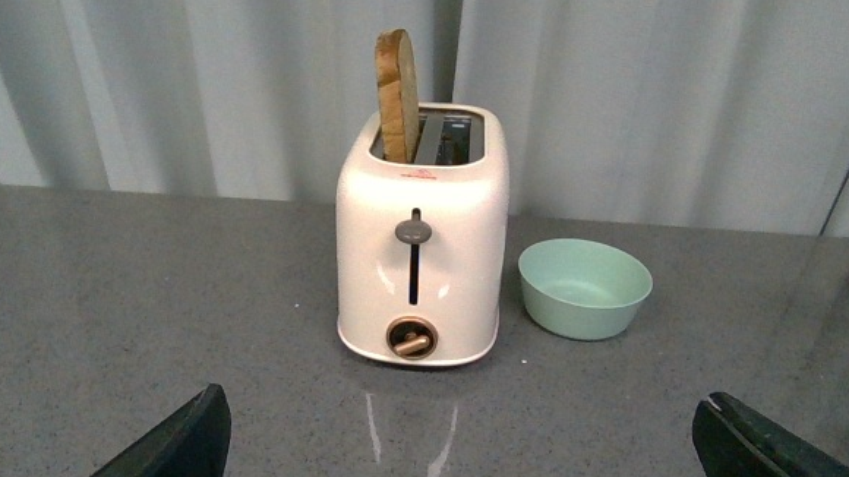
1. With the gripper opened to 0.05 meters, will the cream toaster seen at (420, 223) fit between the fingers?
No.
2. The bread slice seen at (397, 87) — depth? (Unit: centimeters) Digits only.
42.6
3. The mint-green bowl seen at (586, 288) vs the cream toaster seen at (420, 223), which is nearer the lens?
cream toaster
